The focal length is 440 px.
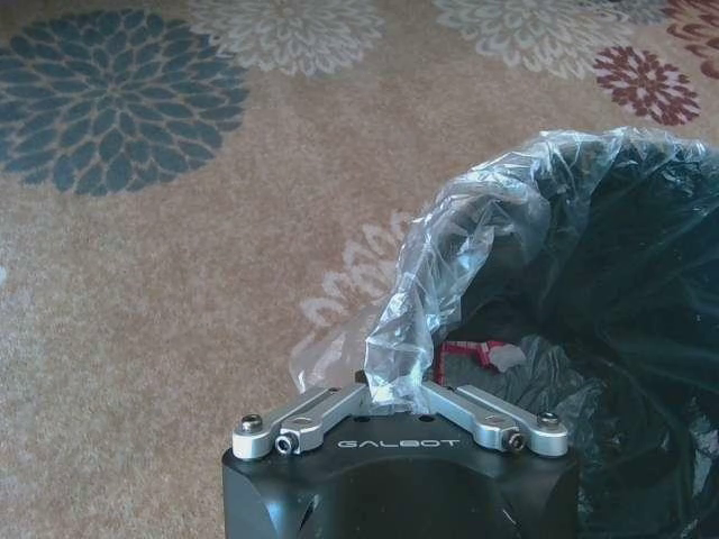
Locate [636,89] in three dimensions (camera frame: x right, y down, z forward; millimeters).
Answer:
(514, -349, 821)

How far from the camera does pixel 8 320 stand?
466 millimetres

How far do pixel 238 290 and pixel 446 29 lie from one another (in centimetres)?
63.6

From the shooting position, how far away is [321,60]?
2.389 ft

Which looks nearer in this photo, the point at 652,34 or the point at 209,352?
the point at 209,352

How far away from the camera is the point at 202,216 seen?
561 millimetres

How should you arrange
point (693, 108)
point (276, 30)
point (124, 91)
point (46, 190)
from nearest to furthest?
point (46, 190) < point (124, 91) < point (276, 30) < point (693, 108)

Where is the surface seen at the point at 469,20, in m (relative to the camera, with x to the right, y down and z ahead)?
(0.206, -0.489, 0.842)

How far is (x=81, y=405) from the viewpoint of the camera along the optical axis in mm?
440

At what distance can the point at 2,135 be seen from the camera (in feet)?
1.872

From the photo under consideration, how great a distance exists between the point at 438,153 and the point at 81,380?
54.6 centimetres

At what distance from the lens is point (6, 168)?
54.9 cm

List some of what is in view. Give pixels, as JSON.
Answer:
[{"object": "red-and-white scrap", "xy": [478, 354]}, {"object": "bag liner", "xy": [449, 271]}]

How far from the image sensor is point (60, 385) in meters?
0.445

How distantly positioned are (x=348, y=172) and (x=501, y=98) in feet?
1.069

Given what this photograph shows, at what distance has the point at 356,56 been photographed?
0.746m

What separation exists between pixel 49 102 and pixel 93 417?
1.470 feet

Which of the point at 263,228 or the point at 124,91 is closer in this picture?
the point at 263,228
